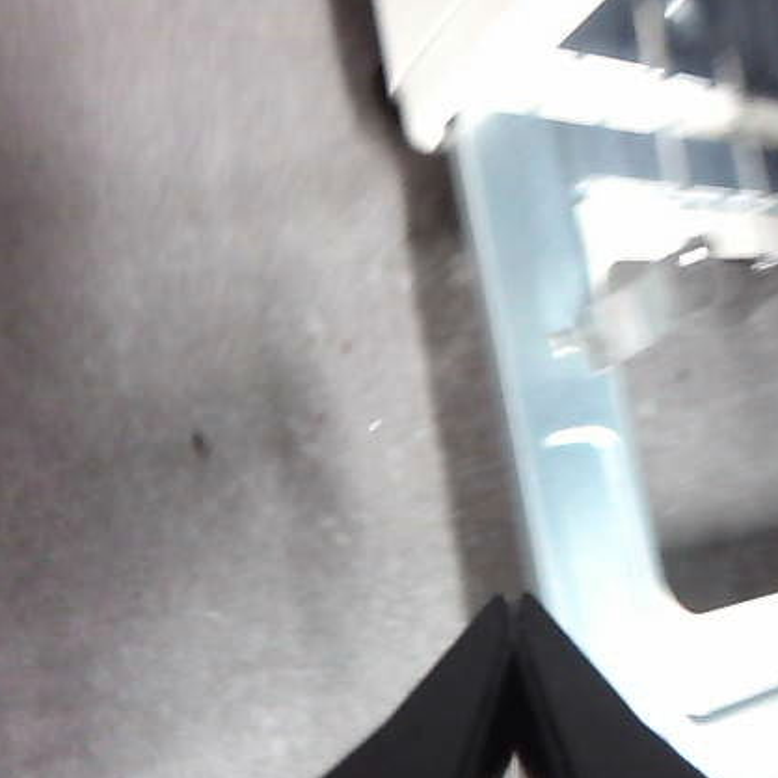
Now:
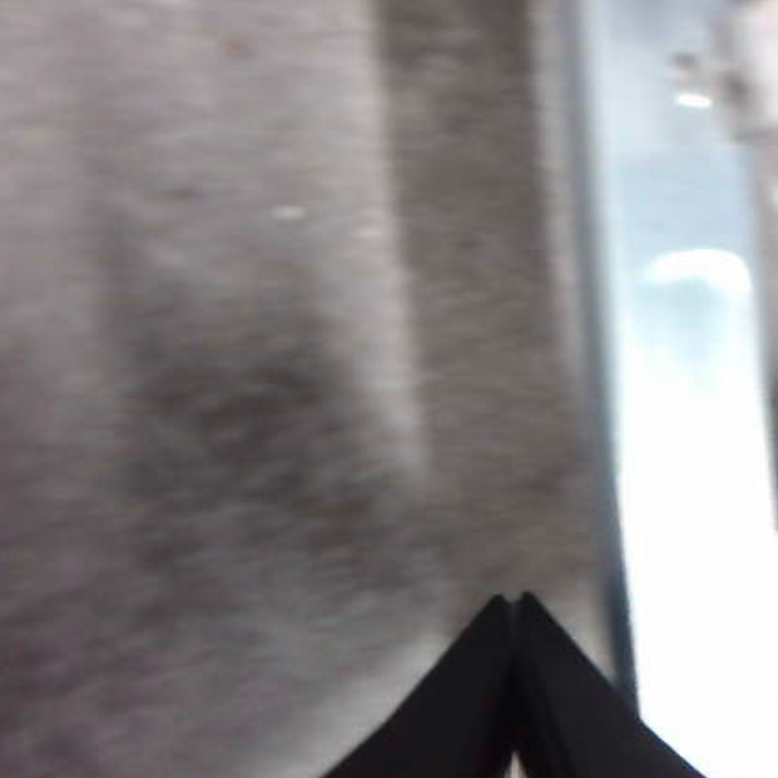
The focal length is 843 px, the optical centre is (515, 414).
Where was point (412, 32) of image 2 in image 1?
[444, 327]
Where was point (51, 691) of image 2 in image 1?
[246, 670]
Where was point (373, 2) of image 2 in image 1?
[419, 315]
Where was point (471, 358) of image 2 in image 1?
[486, 502]
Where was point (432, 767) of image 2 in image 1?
on the gripper
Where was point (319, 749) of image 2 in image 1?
hidden
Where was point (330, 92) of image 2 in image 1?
[396, 362]
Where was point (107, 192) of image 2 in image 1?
[283, 420]
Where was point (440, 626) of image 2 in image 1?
hidden
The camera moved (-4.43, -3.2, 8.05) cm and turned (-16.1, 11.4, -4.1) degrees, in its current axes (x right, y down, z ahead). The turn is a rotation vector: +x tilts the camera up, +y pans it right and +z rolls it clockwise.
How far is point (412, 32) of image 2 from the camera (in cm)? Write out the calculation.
In image 1: (444, 327)
Lens distortion: small
Corrected for the turn = (444, 327) rotated by (16.1, -11.4, 4.1) degrees = (273, 52)
Disparity in x = 273 - 412 = -139 px
Pixels from centre = 273 - 515 = -242 px
Depth = (focal length × move right - pixels from centre × move ahead) / disparity = (843 × (-4.43) - (-242) × 8.05) / (-139) = (-3734.49 - (-1948.1)) / (-139) = -1786.39 / (-139) = 12.9 cm
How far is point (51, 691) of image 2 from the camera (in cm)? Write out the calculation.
In image 1: (246, 670)
Lens distortion: small
Corrected for the turn = (246, 670) rotated by (16.1, -11.4, 4.1) degrees = (51, 410)
Disparity in y = 410 - 691 = -281 px
Pixels from centre = 410 - 414 = -4 px
Depth = (focal length × move down - pixels from centre × move ahead) / disparity = (843 × (-3.2) - (-4) × 8.05) / (-281) = (-2697.6 - (-32.2)) / (-281) = -2665.4 / (-281) = 9.5 cm
